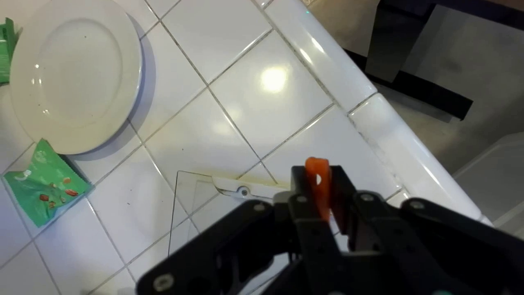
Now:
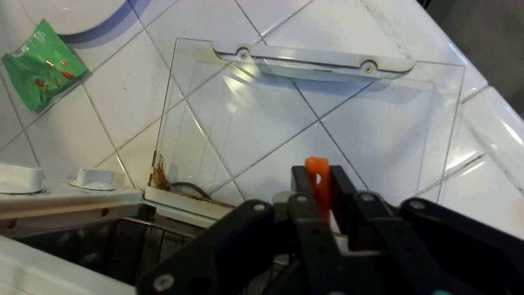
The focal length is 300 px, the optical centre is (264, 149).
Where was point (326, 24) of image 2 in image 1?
[322, 149]
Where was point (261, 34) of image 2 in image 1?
[259, 156]
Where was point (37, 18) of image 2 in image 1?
[35, 137]
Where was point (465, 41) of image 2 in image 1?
[457, 54]
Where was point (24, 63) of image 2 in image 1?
[27, 184]
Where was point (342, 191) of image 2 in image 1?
on the gripper
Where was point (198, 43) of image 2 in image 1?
[198, 161]
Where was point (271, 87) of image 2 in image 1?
hidden
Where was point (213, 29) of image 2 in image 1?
[212, 147]
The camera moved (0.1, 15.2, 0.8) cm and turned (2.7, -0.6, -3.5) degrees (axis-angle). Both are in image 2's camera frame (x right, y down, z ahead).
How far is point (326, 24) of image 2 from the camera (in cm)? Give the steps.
Same point in image 1: (322, 149)
Lens distortion: small
Without the rotation = (322, 149) rotated by (-2.7, 0.6, 3.5) degrees = (325, 167)
Shift in y = 167 − 24 = 143 px
Pixels from centre = 167 − 149 = 18 px
Depth = (focal length × move down − pixels from centre × move ahead) / shift = (300 × 15.2 − 18 × 0.8) / 143 = (4560 − 14.4) / 143 = 4545.6 / 143 = 31.8 cm
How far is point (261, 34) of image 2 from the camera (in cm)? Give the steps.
Same point in image 1: (259, 156)
Lens distortion: small
Without the rotation = (259, 156) rotated by (-2.7, 0.6, 3.5) degrees = (261, 170)
Shift in y = 170 − 34 = 136 px
Pixels from centre = 170 − 149 = 21 px
Depth = (focal length × move down − pixels from centre × move ahead) / shift = (300 × 15.2 − 21 × 0.8) / 136 = (4560 − 16.8) / 136 = 4543.2 / 136 = 33.4 cm
